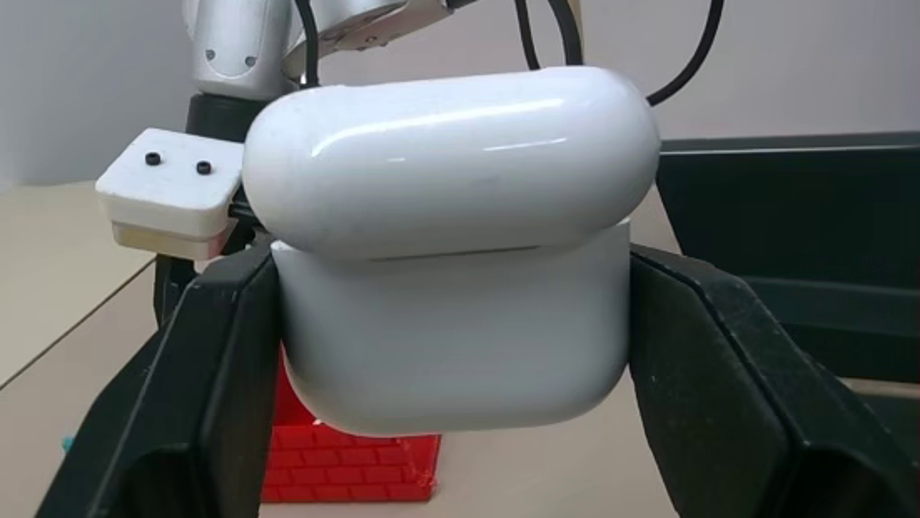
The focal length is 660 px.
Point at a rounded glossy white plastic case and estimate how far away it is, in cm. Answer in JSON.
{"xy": [453, 269], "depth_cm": 8.8}
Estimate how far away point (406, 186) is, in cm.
7.5
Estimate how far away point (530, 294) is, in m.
0.09
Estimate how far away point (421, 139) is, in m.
0.07
